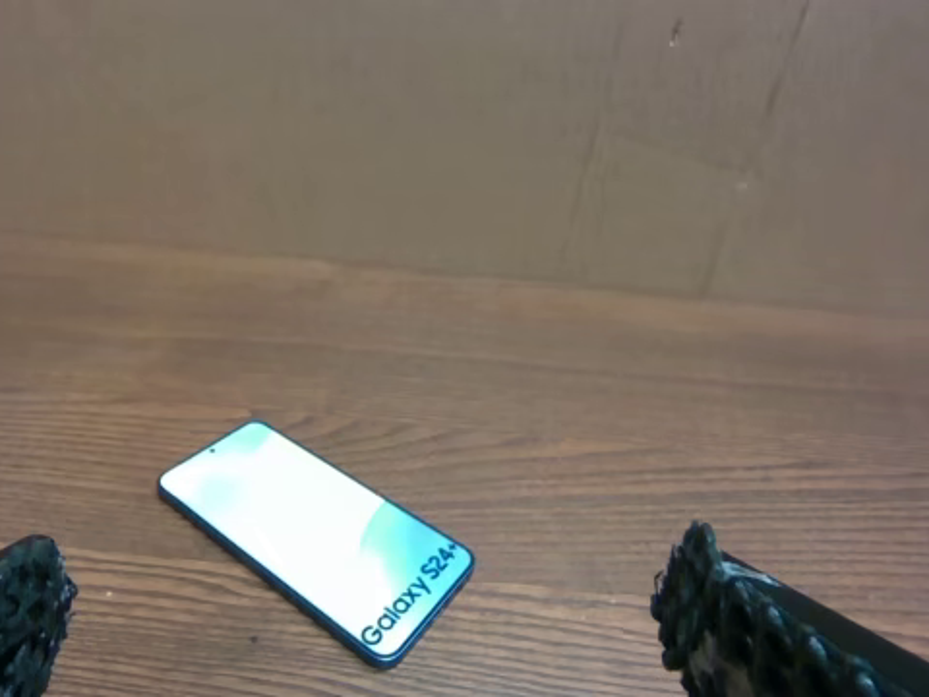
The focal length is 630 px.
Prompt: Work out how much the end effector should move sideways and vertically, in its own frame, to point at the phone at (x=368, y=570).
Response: left 0.1 inches, then down 5.8 inches

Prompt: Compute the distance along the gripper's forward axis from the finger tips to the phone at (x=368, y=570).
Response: 5.7 inches

